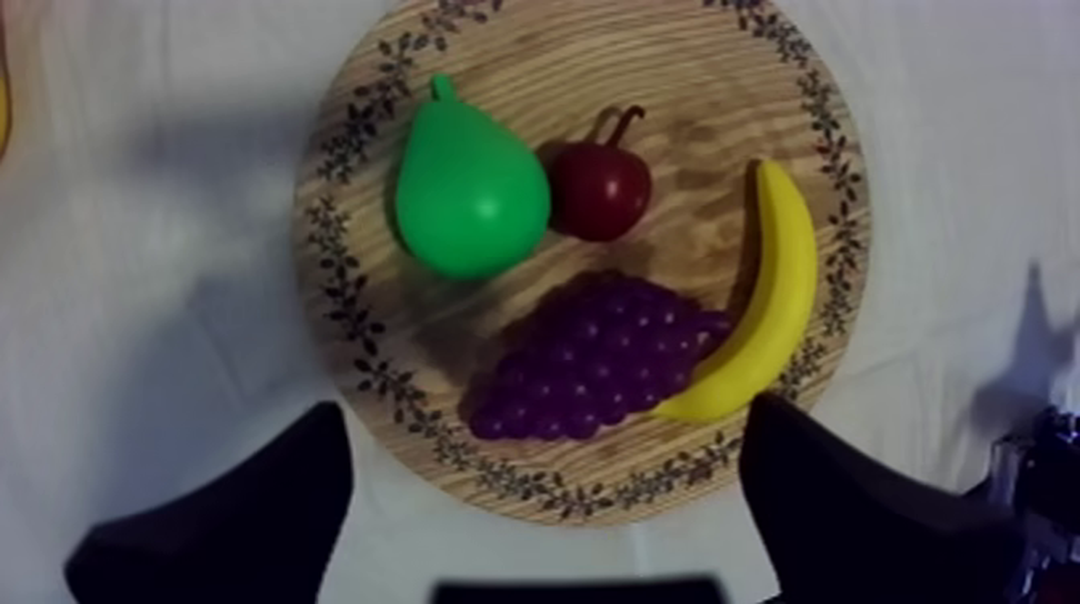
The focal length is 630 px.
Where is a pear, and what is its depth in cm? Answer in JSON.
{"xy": [474, 191], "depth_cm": 25.8}
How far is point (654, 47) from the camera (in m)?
0.315
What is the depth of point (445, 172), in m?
0.259
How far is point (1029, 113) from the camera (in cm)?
37.7
